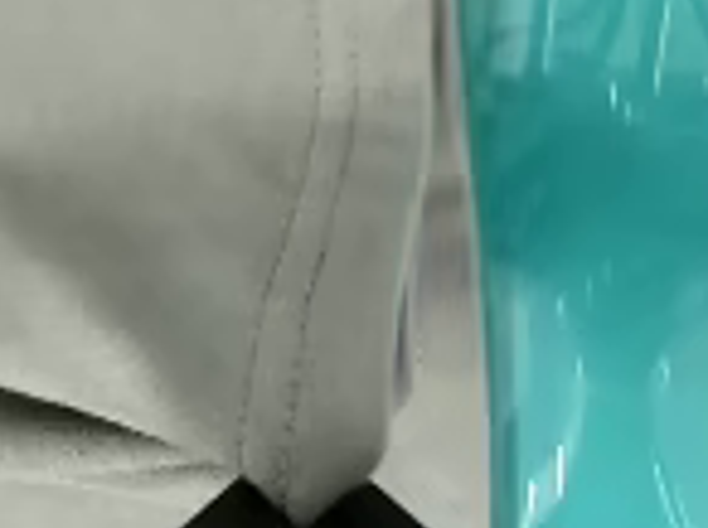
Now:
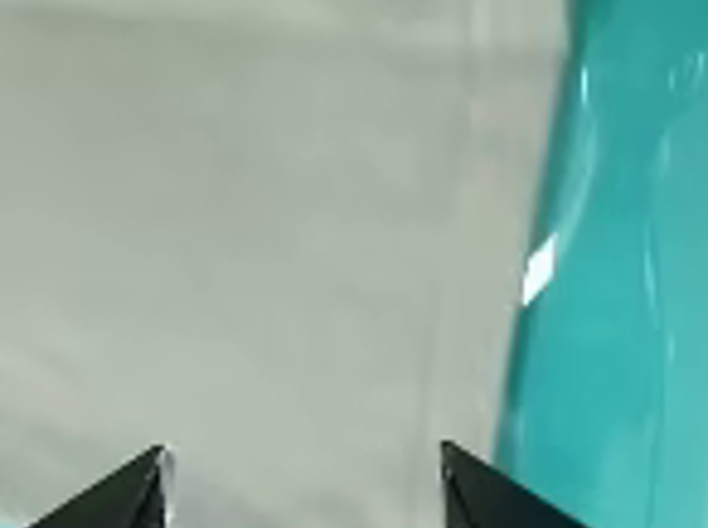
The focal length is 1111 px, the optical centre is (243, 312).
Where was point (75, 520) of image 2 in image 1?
on the gripper
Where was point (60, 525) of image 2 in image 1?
on the gripper
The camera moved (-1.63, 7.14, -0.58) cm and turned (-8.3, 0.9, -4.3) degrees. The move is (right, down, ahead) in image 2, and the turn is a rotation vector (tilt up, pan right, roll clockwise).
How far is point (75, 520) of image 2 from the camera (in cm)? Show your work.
Same point in image 1: it moves with the camera, so can't triangulate
Depth ≈ 13.7 cm
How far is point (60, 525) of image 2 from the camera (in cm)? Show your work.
Same point in image 1: it moves with the camera, so can't triangulate
Depth ≈ 13.4 cm
